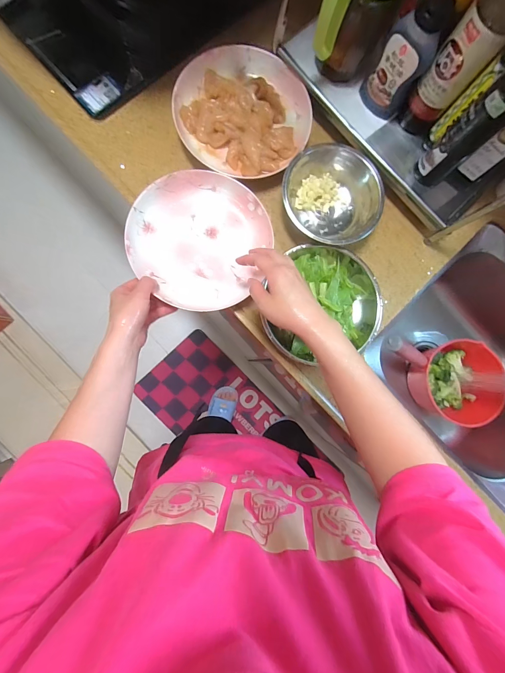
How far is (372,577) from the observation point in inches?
7.50

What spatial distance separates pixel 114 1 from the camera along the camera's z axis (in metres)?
0.507

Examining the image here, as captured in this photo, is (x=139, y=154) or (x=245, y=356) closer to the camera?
(x=139, y=154)

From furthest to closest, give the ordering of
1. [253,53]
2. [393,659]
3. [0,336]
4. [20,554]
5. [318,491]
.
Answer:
[0,336] > [253,53] > [318,491] > [20,554] > [393,659]

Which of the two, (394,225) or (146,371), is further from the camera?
(146,371)

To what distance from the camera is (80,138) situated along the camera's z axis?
0.462 metres

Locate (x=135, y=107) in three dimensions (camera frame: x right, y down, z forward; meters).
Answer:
(-0.184, -0.361, 0.483)

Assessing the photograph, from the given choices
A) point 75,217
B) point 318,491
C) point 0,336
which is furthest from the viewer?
point 75,217

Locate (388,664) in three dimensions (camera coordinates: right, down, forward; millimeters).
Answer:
(67, 160, 150)

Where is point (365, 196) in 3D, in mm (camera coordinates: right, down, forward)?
(174, -216, 475)

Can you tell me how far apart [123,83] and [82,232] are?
3.441ft

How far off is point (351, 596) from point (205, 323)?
1093mm

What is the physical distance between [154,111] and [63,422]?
0.477 m

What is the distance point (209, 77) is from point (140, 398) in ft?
3.302

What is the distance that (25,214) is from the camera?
1271mm

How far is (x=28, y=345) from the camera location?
1179mm

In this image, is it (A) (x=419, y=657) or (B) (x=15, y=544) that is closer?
(A) (x=419, y=657)

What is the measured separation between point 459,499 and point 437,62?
51.9cm

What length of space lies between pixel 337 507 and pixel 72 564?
203 millimetres

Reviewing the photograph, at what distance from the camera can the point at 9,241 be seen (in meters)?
1.246

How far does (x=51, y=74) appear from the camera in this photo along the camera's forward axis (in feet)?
1.565

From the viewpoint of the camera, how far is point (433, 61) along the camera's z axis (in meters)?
0.405

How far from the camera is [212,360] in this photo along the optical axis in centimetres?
122.0
